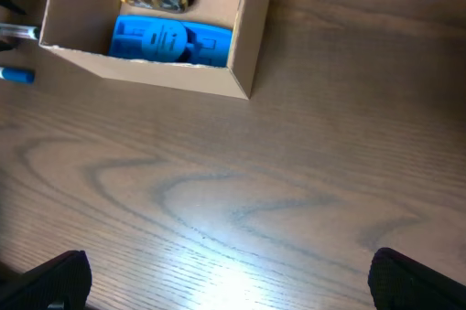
In the pointing direction, the distance still to close between the jaws and the box @ (80, 21) is 11.0 in.
You point straight at the box @ (80, 21) after moving 6.3 in to the left and 3.1 in up.
